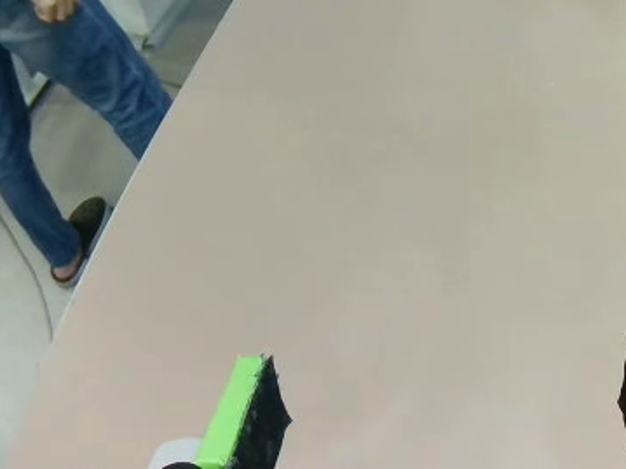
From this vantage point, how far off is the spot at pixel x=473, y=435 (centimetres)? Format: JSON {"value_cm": 41.4}
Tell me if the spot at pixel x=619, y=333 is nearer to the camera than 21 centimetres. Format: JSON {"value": false}
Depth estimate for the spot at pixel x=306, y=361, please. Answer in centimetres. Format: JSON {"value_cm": 46.2}
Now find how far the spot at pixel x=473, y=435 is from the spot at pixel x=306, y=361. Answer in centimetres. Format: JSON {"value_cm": 13.2}
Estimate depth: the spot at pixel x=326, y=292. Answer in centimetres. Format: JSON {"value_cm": 49.5}
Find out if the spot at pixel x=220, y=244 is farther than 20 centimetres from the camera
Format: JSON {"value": true}
